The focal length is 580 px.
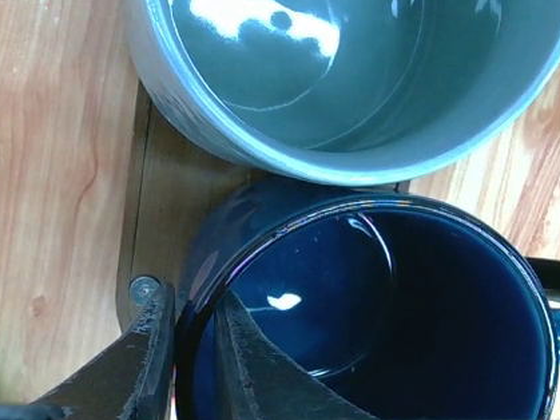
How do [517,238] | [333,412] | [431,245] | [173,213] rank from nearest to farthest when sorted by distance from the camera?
[333,412] < [431,245] < [173,213] < [517,238]

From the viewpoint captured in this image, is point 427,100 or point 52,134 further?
point 52,134

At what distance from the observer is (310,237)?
20.2 centimetres

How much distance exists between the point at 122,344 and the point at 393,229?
0.122 metres

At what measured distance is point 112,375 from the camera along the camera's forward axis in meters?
0.083

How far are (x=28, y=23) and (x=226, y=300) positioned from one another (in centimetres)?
14.4

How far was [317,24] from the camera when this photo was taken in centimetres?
21.2

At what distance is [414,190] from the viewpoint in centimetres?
24.7

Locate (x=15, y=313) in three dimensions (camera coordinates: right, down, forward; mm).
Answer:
(-109, 43, 224)

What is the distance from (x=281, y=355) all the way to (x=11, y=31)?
0.561 feet

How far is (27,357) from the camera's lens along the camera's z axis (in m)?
0.229

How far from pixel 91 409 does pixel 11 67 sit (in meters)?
0.176

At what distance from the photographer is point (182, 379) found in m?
0.124

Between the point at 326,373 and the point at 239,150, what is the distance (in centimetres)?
11.7

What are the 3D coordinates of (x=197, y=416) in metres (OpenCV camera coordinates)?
(-0.019, 0.047, 0.130)

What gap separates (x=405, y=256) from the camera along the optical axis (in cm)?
20.1

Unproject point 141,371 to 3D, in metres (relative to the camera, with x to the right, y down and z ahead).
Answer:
(-0.021, 0.025, 0.085)

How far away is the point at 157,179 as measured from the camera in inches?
8.87

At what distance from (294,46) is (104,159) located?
3.27 inches

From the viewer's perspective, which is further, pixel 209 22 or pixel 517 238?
pixel 517 238

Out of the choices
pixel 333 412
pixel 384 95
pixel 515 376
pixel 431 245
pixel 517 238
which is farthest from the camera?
pixel 517 238

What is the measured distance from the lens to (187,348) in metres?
0.124

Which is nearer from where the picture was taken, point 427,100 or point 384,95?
point 427,100
